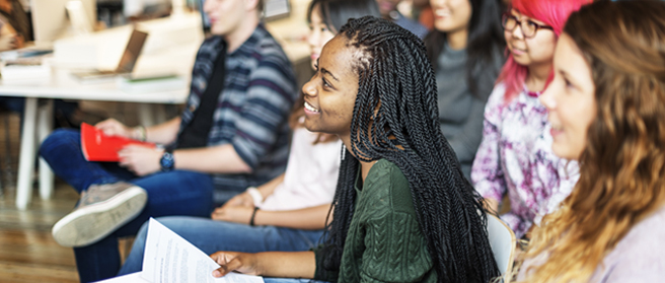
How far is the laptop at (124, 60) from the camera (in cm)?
258.4
